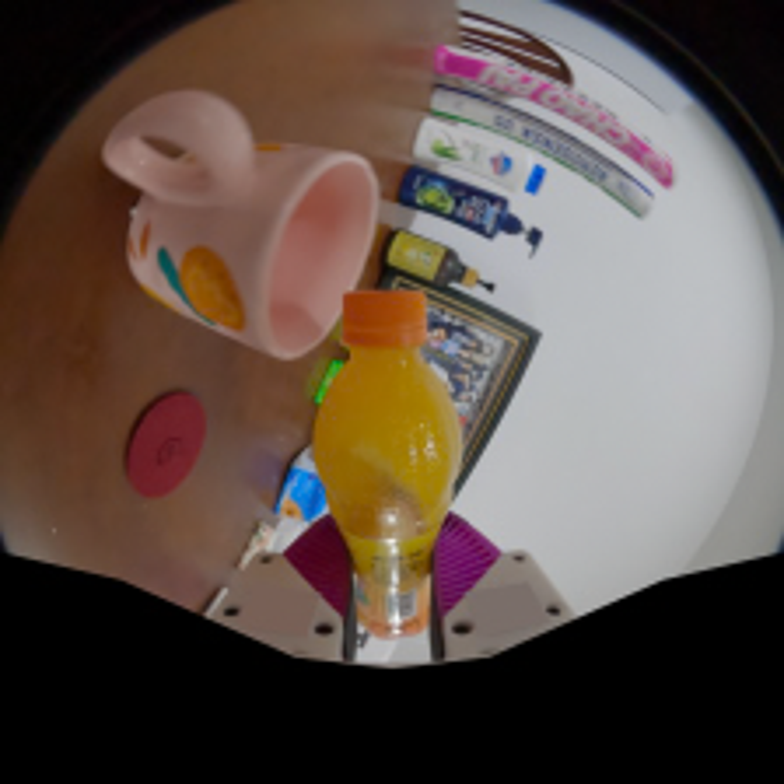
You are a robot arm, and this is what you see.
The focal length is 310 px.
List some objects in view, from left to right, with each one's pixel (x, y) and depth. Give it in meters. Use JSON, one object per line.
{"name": "red round coaster", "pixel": [166, 442], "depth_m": 0.172}
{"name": "blue white packet", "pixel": [302, 495], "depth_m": 0.542}
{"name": "white tube", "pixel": [442, 141], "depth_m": 0.353}
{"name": "framed photo", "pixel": [474, 348], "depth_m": 0.628}
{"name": "dark blue pump bottle", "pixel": [474, 208], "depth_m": 0.409}

